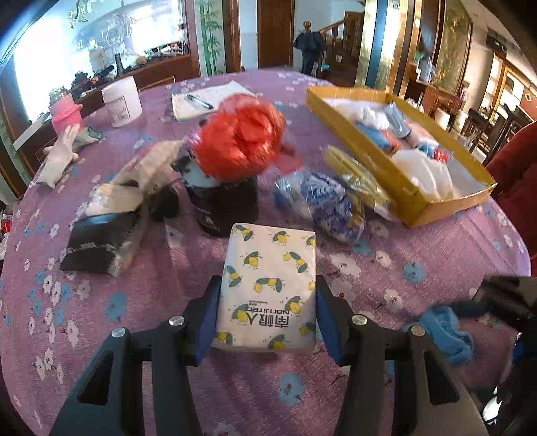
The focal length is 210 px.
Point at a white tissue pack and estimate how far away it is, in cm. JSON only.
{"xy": [269, 282], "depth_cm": 10.6}
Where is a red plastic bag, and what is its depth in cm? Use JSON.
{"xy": [242, 144], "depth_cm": 11.3}
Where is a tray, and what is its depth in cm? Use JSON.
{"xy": [413, 201], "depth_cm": 15.7}
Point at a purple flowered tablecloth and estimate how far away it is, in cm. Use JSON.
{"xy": [134, 302], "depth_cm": 13.2}
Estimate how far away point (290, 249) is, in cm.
11.7
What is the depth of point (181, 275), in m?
0.15
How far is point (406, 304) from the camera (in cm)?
12.9
